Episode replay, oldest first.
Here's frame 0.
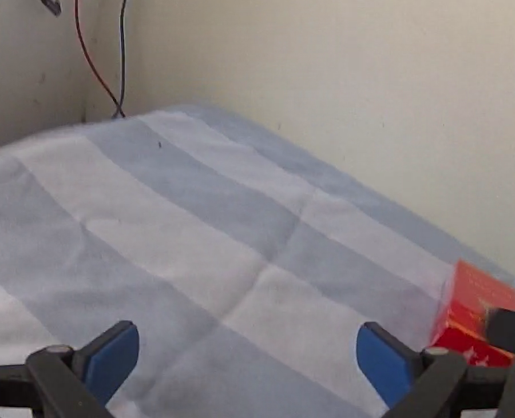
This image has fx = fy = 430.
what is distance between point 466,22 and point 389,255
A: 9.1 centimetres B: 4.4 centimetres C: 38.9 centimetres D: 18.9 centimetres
D: 18.9 centimetres
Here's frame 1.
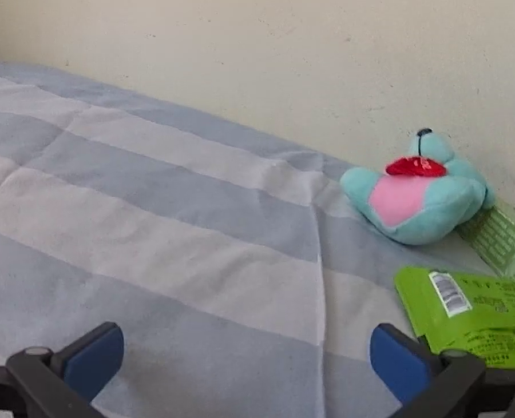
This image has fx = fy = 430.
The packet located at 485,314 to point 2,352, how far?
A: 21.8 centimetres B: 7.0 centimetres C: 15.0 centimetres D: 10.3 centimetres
A: 21.8 centimetres
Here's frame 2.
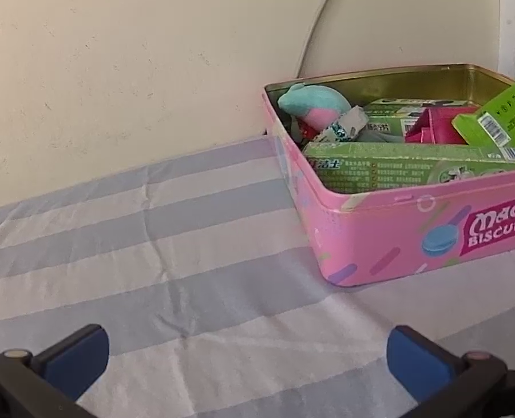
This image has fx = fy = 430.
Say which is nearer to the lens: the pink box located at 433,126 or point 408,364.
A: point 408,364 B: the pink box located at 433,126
A: point 408,364
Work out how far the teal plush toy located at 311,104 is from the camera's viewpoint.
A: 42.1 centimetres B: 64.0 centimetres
A: 42.1 centimetres
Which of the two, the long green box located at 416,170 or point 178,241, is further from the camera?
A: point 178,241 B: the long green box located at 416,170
A: point 178,241
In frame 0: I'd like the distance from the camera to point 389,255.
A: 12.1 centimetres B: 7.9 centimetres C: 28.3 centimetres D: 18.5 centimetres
C: 28.3 centimetres
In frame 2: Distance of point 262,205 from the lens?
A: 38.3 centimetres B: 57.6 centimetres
A: 38.3 centimetres
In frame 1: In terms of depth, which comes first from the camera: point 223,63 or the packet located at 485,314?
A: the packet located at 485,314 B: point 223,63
A: the packet located at 485,314
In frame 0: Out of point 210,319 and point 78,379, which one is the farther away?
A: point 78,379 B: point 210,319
B: point 210,319
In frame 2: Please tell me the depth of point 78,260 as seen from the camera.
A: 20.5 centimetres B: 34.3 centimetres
B: 34.3 centimetres
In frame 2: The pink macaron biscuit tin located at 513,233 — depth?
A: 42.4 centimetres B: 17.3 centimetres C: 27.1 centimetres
C: 27.1 centimetres
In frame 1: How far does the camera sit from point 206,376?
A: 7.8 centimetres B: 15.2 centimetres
B: 15.2 centimetres
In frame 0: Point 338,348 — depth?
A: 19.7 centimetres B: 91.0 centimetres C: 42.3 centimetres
A: 19.7 centimetres
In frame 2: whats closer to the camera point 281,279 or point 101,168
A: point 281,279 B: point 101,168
A: point 281,279
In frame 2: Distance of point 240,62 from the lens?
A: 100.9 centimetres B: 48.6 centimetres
B: 48.6 centimetres
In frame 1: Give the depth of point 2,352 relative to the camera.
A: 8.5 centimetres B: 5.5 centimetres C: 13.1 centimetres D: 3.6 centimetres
C: 13.1 centimetres
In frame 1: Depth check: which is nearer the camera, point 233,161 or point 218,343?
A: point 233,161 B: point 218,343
B: point 218,343
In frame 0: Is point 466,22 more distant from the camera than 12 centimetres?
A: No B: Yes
B: Yes
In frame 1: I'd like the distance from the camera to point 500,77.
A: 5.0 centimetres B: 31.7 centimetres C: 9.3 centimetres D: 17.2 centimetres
B: 31.7 centimetres
